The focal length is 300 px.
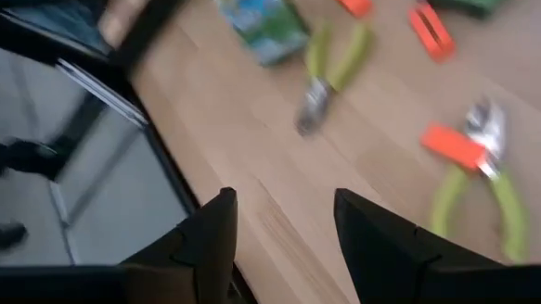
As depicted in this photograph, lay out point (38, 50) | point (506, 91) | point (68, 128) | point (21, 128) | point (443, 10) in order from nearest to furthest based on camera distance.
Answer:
point (506, 91), point (443, 10), point (38, 50), point (68, 128), point (21, 128)

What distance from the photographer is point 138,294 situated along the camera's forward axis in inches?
1.44

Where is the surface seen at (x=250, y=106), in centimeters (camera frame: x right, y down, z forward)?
(-2.7, -6.1, 39.9)

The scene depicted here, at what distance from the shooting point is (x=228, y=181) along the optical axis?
0.396 metres

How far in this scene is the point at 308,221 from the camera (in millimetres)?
331

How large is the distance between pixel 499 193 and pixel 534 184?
2.4cm

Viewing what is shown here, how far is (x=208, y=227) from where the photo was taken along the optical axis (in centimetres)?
7.3

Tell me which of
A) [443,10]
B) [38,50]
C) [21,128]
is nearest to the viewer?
[443,10]

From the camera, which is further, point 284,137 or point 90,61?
point 90,61

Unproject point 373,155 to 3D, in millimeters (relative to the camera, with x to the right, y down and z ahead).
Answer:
(104, 3, 308)

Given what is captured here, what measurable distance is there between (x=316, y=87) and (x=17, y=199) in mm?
3242

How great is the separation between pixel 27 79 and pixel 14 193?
1.096m

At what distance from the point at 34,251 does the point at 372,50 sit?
113.69 inches

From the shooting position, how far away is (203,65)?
456 mm

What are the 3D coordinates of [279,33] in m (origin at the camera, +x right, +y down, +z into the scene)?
(0.010, -0.129, 0.328)

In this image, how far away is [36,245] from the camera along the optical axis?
7.481 feet

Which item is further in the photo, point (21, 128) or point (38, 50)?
point (21, 128)

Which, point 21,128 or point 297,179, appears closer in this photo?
point 297,179

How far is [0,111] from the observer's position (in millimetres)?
3042

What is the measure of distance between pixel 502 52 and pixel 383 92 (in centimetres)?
10.1

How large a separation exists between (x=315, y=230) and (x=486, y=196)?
0.158 meters

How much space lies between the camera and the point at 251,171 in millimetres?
381

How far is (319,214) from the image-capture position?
0.327m
